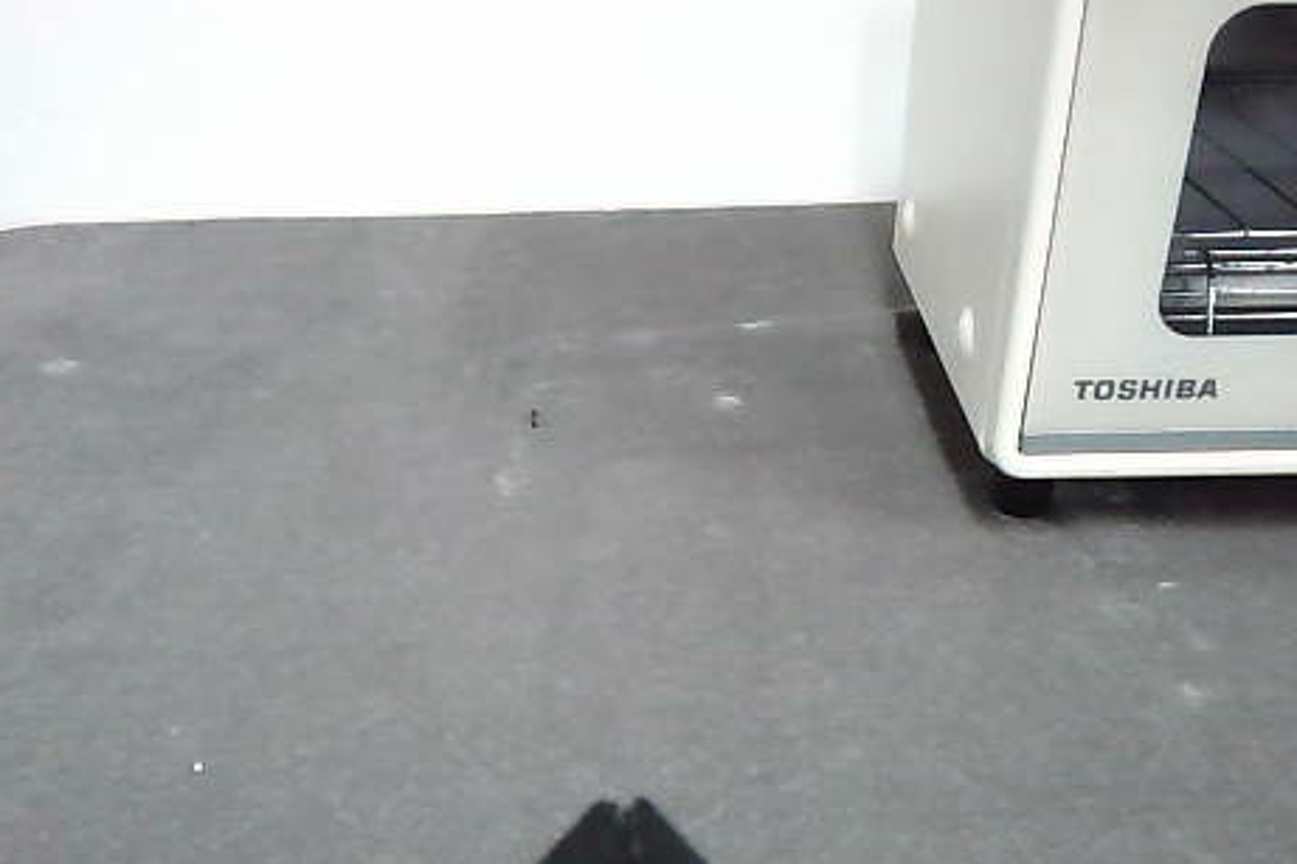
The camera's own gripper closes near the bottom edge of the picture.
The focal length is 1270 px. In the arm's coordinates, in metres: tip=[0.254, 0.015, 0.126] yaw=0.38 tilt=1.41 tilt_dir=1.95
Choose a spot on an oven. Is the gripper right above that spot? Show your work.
Oven: at (1197, 232)
Spot straight below the gripper: below the picture
Error right in the picture ≈ 0.158 m
Error up in the picture ≈ 0.249 m
Picture right, in the arm's axes = (cos(yaw), sin(yaw)) = (cos(0.38), sin(0.38)) = (0.929, 0.371)
Picture up, in the arm's axes = (-sin(yaw), cos(yaw)) = (-0.371, 0.929)
Move = error right · picture right + error up · picture up = 0.158 · (0.929, 0.371) + 0.249 · (-0.371, 0.929) = (0.054, 0.290) m
Goal = tip + move = (0.254, 0.015) + (0.054, 0.290) = (0.308, 0.305) m
Distance to move = √(0.054² + 0.290²) = 0.295 m
Lined up (within 0.02 m)? 0.295 ≥ 0.02, so no
